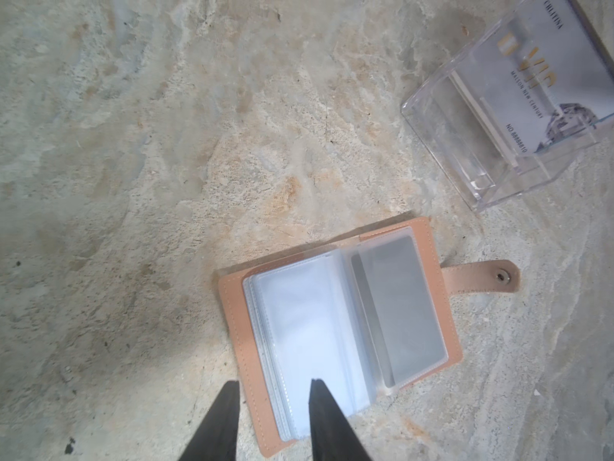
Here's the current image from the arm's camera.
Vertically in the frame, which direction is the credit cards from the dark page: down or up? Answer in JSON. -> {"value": "up"}
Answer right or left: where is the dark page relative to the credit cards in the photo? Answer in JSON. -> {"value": "left"}
